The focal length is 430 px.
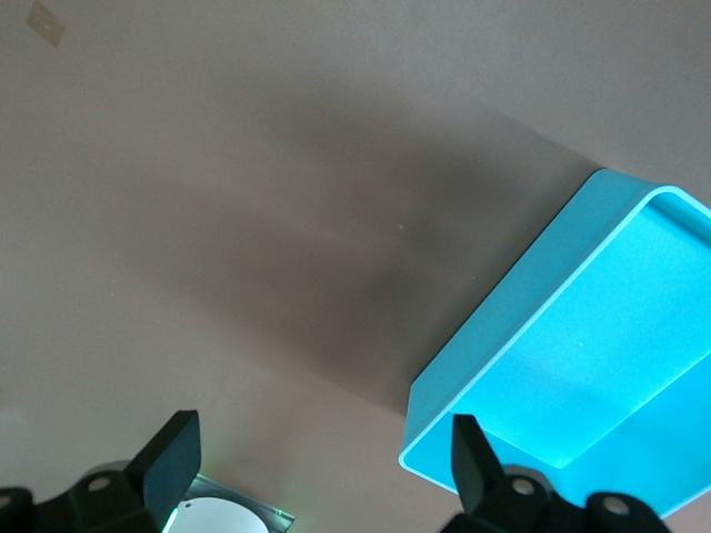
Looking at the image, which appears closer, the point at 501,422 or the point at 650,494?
the point at 650,494

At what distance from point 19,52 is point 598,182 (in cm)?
51.4

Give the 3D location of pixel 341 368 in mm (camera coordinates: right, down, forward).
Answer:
(-19, 114, 493)

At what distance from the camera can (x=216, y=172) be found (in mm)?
408

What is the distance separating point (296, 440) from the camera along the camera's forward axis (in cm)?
55.3

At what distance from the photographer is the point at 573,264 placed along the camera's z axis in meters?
0.311

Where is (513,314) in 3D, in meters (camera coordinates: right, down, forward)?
(0.128, 0.038, 0.354)

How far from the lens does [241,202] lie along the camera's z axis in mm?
419

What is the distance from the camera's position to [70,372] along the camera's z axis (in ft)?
1.790

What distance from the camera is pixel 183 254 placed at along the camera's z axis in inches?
17.77

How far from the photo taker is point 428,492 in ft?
1.866

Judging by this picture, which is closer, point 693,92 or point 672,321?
point 693,92

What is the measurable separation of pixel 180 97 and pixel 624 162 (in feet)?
1.285

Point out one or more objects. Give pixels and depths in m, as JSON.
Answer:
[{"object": "bin", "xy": [578, 366], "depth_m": 0.452}]

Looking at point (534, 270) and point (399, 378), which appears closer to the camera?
point (534, 270)

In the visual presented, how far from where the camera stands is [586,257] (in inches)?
11.87

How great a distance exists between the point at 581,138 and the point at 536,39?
0.089 meters

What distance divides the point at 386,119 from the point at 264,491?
52.7cm
